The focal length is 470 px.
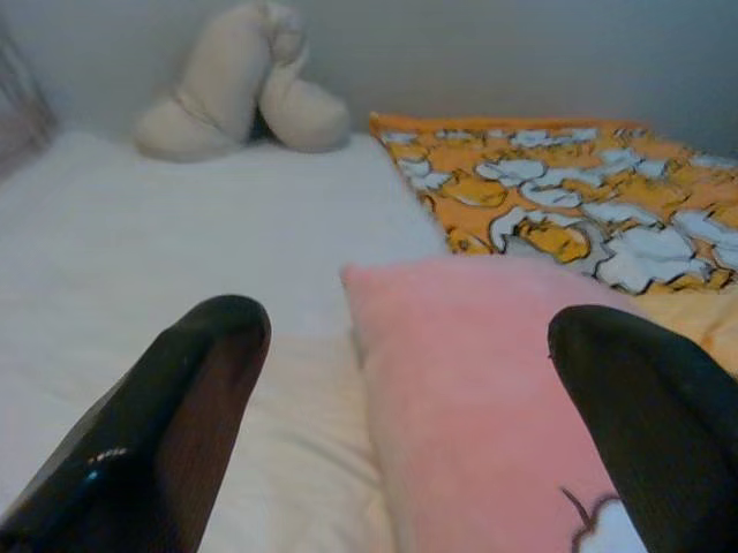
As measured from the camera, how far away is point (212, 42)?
924 mm

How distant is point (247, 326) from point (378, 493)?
0.282 metres

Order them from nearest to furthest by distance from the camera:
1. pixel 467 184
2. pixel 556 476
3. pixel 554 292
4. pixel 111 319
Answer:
pixel 556 476
pixel 554 292
pixel 111 319
pixel 467 184

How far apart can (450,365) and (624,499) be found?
189 millimetres

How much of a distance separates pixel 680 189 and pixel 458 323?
756mm

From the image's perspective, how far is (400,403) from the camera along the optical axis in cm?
27.2

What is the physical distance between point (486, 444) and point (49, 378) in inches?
15.94

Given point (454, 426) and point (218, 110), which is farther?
point (218, 110)

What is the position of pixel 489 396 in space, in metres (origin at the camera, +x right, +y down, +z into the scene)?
(0.062, 0.062, 0.243)

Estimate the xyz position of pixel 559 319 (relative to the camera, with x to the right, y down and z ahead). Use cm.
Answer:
(4.2, 0.9, 10.2)

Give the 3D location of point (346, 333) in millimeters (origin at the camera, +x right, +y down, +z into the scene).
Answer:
(-24, 59, 487)

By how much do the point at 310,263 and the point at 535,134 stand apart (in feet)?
2.474

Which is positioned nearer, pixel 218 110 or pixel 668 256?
pixel 668 256

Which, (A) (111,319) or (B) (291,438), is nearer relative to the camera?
(B) (291,438)

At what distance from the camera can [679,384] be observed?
6.7 centimetres

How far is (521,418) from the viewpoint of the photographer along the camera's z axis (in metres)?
0.228

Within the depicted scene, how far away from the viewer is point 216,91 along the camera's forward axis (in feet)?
3.095

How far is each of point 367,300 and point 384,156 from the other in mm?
670

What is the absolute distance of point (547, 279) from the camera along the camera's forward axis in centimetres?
34.7

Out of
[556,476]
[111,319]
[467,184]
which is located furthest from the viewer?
[467,184]

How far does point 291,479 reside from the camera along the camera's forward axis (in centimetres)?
33.9

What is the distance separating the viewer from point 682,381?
0.220 ft

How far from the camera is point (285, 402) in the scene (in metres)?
0.404
